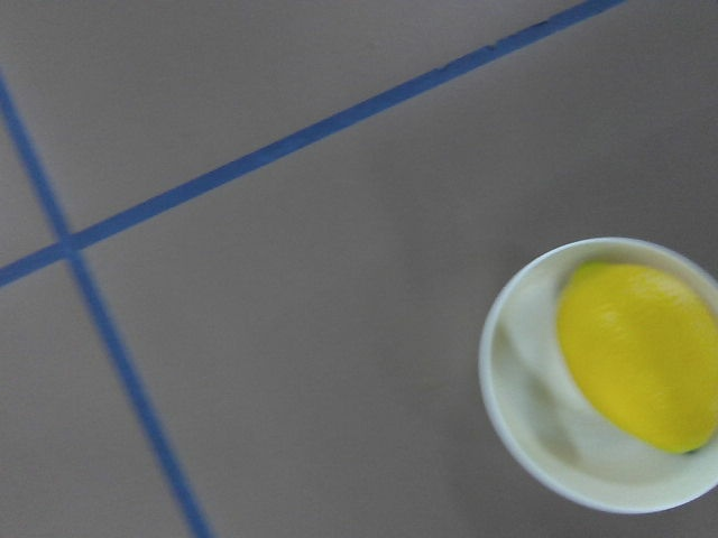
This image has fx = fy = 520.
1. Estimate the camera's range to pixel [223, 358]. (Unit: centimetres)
Roughly 28.5 cm.
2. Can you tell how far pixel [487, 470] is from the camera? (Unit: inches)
10.8 in or so.
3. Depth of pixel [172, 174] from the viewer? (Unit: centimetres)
Approximately 29.8 cm.
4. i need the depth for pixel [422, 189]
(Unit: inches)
It's 11.5 in away.
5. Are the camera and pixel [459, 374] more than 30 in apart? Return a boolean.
False
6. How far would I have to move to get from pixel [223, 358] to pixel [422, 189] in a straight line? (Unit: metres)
They're about 0.144 m apart.
